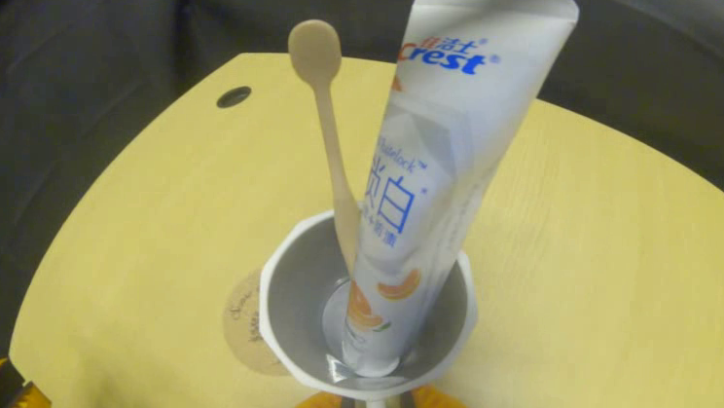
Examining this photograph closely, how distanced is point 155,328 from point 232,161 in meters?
0.199

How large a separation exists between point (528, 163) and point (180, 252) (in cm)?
33.6

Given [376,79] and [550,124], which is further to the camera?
[376,79]

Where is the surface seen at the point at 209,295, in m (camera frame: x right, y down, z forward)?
(-0.123, 0.078, 0.227)

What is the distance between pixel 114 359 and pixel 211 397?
11.6cm

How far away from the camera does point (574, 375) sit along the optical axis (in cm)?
15.1

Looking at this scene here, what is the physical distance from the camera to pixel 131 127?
24.67 inches

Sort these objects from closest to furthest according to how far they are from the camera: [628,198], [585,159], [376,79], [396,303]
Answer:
[396,303] → [628,198] → [585,159] → [376,79]

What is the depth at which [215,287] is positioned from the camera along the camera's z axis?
23.1cm

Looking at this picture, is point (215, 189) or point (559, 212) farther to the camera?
point (215, 189)

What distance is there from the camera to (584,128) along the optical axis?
313 mm

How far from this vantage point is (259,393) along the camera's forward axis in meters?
0.175

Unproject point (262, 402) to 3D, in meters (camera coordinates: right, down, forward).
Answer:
(-0.070, 0.149, 0.170)

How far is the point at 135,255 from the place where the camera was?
0.832 ft

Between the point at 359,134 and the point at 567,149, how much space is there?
0.219 metres

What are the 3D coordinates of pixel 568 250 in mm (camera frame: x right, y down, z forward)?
(165, 34, 216)

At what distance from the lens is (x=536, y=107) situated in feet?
1.099

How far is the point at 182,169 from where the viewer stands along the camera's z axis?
0.313 meters

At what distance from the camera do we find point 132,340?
0.666ft

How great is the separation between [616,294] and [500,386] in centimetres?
12.6

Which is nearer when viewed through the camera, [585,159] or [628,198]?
[628,198]

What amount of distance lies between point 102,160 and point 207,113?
438 millimetres

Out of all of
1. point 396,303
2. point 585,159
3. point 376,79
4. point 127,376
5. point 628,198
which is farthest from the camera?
point 376,79
